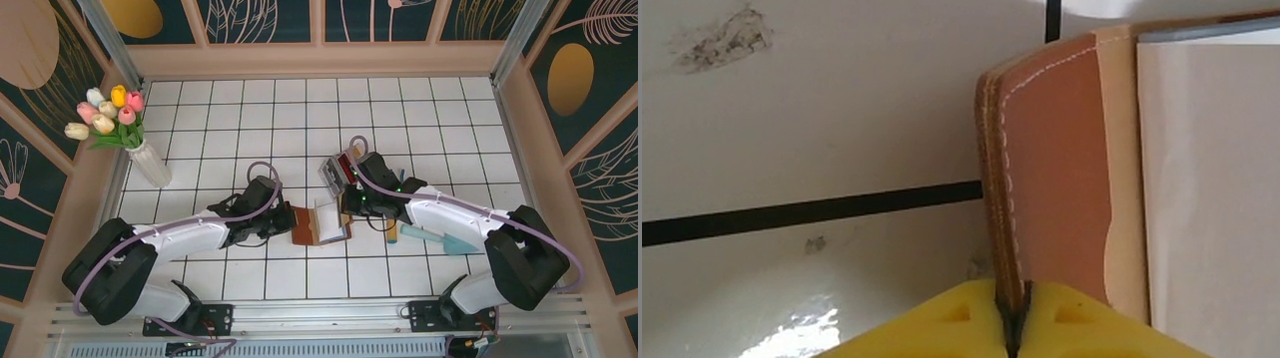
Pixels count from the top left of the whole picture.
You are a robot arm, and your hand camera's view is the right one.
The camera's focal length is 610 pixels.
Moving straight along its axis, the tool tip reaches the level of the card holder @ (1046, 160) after 0.03m.
